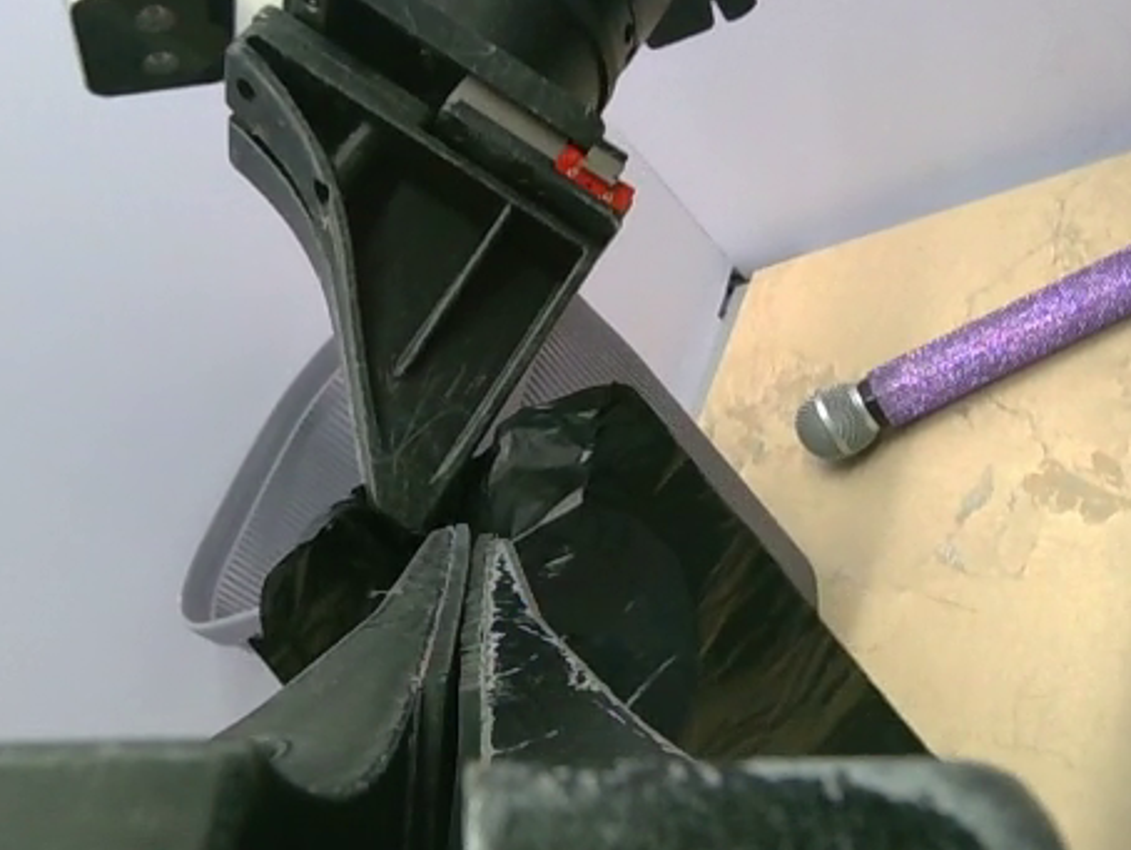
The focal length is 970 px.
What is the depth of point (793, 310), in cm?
83.6
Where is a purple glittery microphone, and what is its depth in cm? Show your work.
Position in the image: (910, 387)
Endpoints: (971, 324), (998, 377)
Apparent span = √((998 - 971)² + (377 - 324)²) = 59 px
True span ≈ 3.8 cm
Distance = focal length × true span / apparent span = 970 × 3.8 / 59 = 62.5 cm
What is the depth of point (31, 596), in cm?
52.6
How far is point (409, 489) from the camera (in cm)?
21.7
